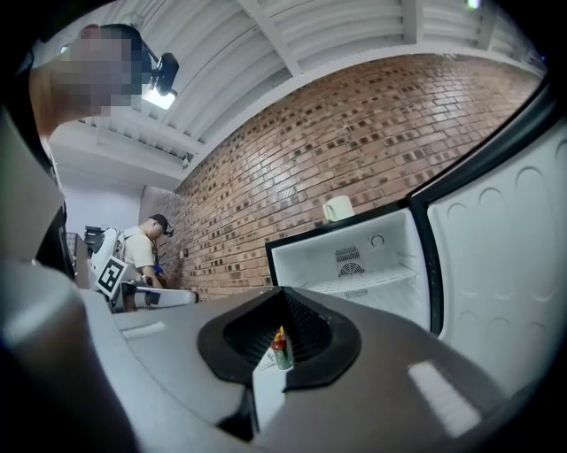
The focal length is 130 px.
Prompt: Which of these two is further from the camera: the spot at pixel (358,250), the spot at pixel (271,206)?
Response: the spot at pixel (271,206)

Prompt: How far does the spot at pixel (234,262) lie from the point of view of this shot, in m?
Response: 0.932 m

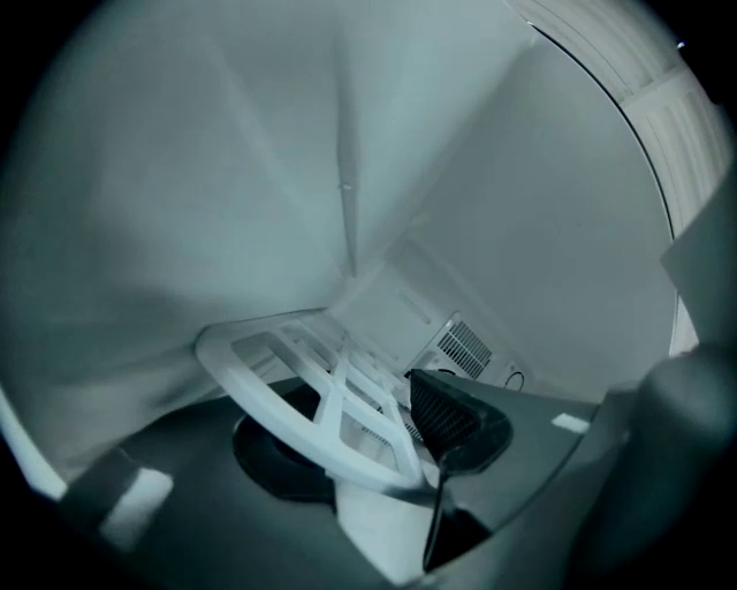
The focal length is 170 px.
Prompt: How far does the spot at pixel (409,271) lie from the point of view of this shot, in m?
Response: 0.212 m

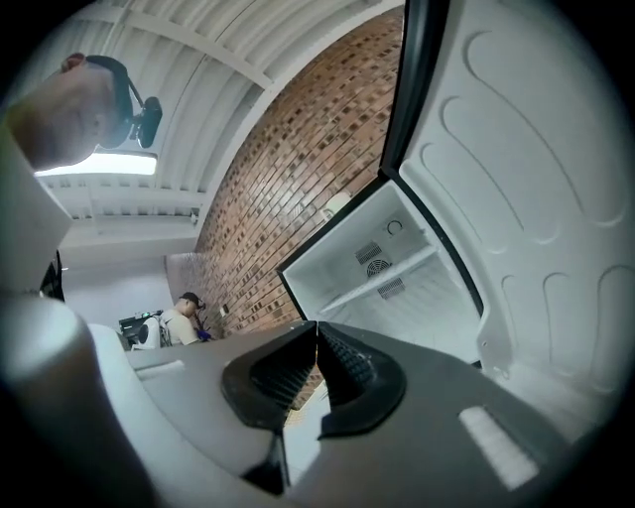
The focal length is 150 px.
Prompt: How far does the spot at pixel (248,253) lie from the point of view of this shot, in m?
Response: 1.080 m

